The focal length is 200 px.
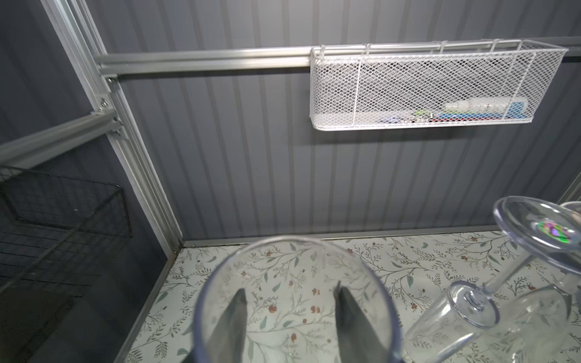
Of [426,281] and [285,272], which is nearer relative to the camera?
[285,272]

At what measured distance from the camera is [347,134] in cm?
50.1

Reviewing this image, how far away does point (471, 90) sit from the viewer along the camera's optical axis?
0.367 meters

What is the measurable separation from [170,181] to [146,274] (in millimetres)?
239

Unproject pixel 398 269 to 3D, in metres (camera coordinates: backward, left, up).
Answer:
(-0.527, -0.280, -0.213)

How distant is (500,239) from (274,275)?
0.794 m

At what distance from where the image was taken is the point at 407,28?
0.394 metres

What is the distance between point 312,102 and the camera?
38.7 cm

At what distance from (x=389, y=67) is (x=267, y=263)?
36.3 centimetres

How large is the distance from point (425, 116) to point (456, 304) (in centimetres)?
28.4

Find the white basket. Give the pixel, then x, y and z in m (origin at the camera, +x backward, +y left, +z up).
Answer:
(408,85), at (-0.351, -0.204, 0.156)

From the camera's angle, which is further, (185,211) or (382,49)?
(185,211)

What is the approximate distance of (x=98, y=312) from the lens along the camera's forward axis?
1.322ft

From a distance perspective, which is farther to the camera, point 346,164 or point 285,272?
point 346,164

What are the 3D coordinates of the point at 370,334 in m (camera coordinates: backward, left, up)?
(-0.065, -0.025, -0.046)

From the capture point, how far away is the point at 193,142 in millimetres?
502

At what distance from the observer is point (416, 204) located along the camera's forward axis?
0.615m

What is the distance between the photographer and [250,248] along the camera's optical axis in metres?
0.077
